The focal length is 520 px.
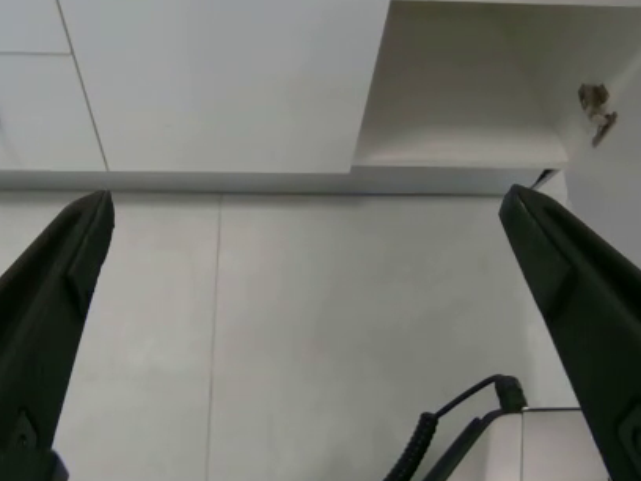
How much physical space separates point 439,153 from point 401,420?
0.395 m

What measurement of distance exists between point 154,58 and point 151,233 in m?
0.300

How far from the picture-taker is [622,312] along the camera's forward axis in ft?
0.296

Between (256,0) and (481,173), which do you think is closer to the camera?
(256,0)

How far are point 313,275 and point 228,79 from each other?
31.7 centimetres

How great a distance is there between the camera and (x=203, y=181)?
2.687ft

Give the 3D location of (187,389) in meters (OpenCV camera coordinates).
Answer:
(-0.174, 0.194, 0.650)

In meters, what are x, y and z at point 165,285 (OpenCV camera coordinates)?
(-0.230, 0.067, 0.734)

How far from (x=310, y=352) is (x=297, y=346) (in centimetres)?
1.9

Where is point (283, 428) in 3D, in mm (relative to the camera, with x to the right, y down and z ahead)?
(-48, 237, 638)

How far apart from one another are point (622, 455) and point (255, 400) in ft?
1.987

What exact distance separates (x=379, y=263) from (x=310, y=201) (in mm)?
158

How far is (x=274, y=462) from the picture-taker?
61.3cm

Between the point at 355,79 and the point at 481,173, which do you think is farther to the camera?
the point at 481,173

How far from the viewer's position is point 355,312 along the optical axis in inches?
29.49

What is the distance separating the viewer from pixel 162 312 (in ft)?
2.325

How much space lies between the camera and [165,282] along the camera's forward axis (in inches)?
29.04

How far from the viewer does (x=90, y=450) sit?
592mm

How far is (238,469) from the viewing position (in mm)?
603

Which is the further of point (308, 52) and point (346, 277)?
point (346, 277)

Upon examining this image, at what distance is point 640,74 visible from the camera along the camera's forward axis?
68.3 cm
